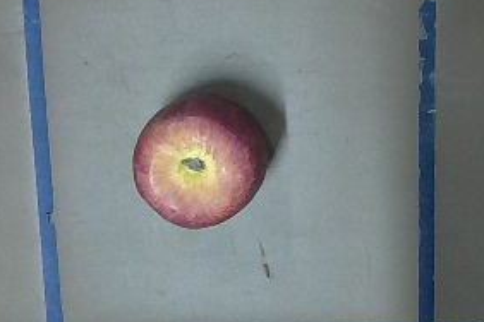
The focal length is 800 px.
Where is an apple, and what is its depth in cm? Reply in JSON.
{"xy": [201, 158], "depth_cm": 43.4}
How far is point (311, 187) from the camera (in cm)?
50.2
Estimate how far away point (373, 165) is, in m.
0.499
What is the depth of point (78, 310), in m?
0.517
